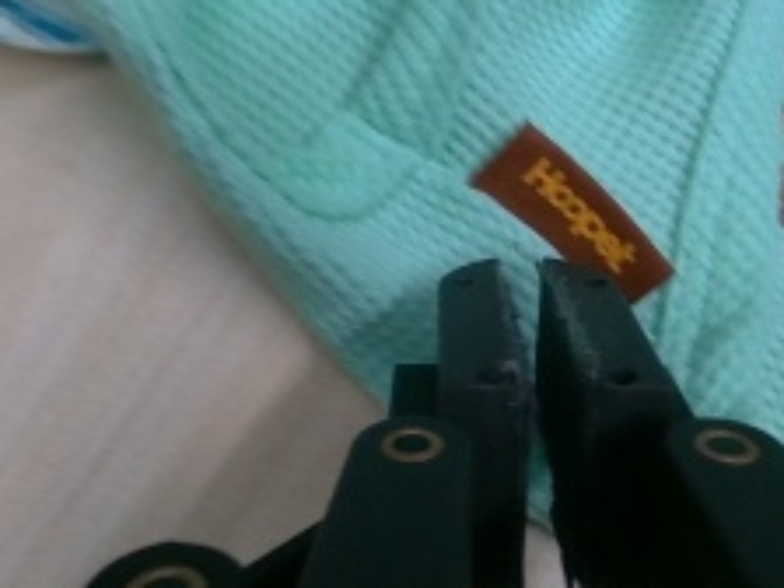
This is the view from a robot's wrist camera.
the small orange tag located at (540,183) len = 1.1 in.
